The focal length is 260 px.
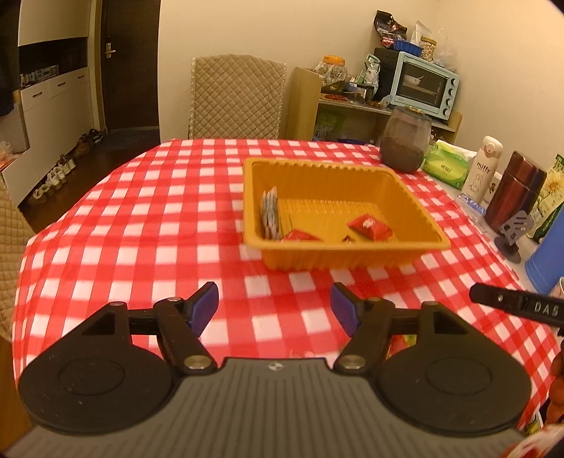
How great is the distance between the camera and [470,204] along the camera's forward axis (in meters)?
0.491

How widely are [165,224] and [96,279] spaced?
0.437ft

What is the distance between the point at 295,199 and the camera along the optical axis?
453 mm

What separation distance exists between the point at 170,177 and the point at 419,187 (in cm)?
56.0

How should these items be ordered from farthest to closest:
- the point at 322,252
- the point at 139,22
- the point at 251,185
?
the point at 139,22 → the point at 251,185 → the point at 322,252

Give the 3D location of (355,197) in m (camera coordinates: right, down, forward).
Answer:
(0.148, -0.045, 0.464)

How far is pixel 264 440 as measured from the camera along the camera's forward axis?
0.118ft

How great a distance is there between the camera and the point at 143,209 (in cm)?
38.8

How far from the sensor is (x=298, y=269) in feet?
1.075

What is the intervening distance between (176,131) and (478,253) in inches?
57.90

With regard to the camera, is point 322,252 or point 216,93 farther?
point 216,93

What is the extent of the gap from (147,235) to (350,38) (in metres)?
1.460

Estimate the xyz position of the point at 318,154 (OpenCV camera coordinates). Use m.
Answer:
(0.108, -0.170, 0.633)

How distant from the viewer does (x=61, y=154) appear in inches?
71.42

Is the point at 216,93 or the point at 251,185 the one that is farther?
the point at 216,93

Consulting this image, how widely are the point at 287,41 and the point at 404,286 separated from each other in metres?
1.332

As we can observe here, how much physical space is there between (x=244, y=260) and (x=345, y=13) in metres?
1.476

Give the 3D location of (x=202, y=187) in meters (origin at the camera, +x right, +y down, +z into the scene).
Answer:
(-0.130, -0.061, 0.455)

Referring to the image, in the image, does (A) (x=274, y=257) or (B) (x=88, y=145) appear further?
(B) (x=88, y=145)

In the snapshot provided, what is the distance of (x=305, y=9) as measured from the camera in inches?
41.10

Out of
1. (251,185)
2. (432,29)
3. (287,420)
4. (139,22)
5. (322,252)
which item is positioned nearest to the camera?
(287,420)

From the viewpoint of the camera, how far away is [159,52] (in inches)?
41.83

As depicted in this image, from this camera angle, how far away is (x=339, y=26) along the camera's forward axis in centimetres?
111.7
